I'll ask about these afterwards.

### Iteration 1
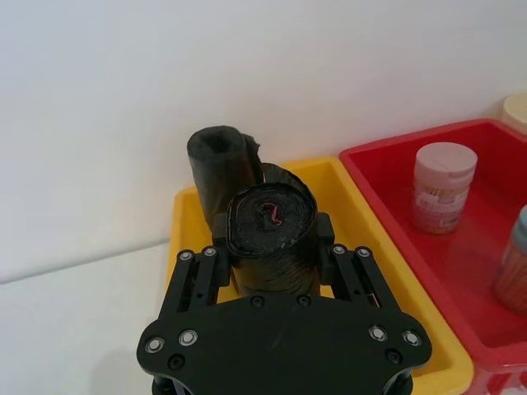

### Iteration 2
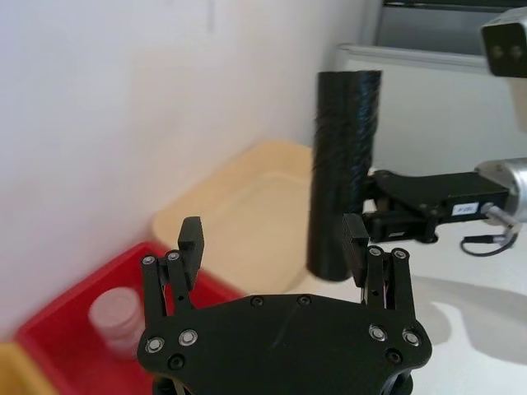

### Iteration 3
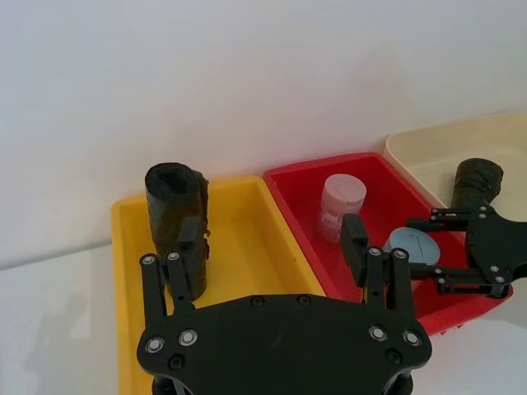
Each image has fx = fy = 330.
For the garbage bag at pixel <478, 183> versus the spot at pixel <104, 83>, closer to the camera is the spot at pixel <104, 83>.
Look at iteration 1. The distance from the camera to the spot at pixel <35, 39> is 24.4 cm.
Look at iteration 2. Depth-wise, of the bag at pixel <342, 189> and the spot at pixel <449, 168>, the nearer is the bag at pixel <342, 189>.
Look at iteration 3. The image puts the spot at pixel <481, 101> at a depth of 55.2 cm.
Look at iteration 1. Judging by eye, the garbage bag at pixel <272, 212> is 17.0 cm from the camera.
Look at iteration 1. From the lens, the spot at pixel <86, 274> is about 37.6 cm away.
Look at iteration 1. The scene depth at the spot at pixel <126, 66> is 27.1 cm.
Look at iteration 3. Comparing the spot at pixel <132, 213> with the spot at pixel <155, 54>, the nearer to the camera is the spot at pixel <155, 54>.
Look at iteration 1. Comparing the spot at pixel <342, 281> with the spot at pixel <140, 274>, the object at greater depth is the spot at pixel <140, 274>.
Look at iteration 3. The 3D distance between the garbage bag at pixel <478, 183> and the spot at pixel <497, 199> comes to 7.3 cm.
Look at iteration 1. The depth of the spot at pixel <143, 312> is 32.5 cm.
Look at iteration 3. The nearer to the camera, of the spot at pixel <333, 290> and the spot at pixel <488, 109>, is the spot at pixel <333, 290>.
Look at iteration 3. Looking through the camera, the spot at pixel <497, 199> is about 54.6 cm away.
